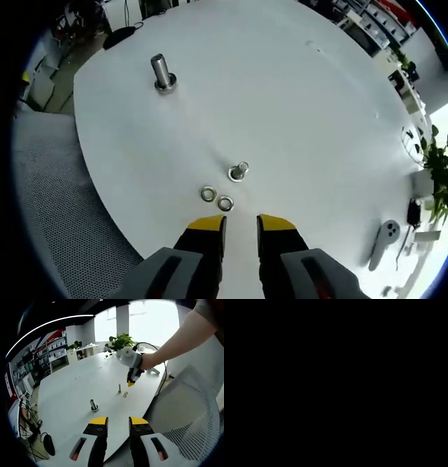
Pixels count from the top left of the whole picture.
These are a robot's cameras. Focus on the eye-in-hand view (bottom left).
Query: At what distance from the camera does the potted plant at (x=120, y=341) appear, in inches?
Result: ~34.4 in
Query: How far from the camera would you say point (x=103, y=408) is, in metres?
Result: ~0.332 m
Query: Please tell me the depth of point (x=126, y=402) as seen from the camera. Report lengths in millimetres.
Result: ~363 mm
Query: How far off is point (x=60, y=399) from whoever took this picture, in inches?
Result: ~14.8 in
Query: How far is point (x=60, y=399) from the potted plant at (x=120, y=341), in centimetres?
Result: ~93.2 cm
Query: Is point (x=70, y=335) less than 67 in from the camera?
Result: no
